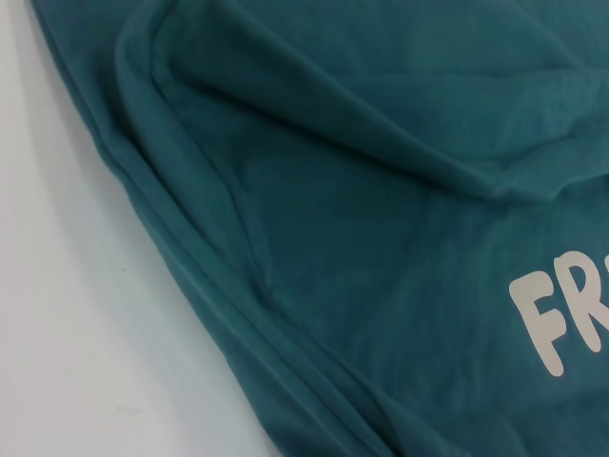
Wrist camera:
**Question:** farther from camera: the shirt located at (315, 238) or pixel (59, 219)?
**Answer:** The shirt located at (315, 238), it's more distant.

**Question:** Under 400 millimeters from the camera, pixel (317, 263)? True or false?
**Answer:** True.

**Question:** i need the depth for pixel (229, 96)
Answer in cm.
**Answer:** Roughly 25.0 centimeters from the viewpoint.

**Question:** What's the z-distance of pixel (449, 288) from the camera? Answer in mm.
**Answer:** Close to 262 millimeters.

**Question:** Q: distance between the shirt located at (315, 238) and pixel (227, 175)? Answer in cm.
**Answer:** About 4.5 centimeters apart.

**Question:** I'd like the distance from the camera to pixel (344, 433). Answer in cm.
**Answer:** Its depth is about 21.1 centimeters.

